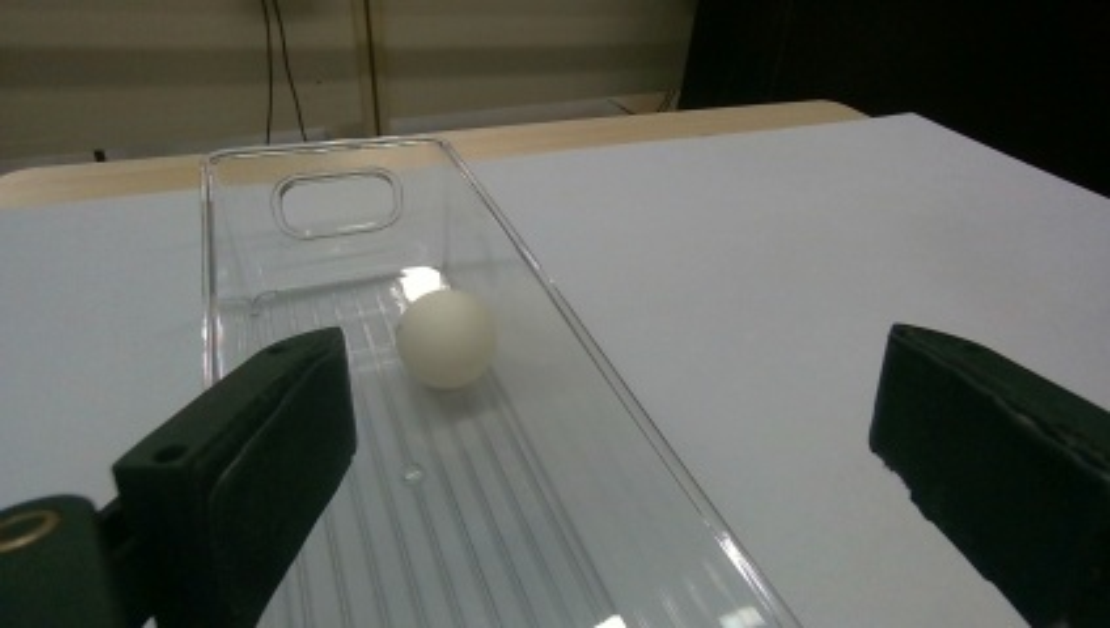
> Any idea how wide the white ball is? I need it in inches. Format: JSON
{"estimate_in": 1.6}
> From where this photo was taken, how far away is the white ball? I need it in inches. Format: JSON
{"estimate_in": 9.1}
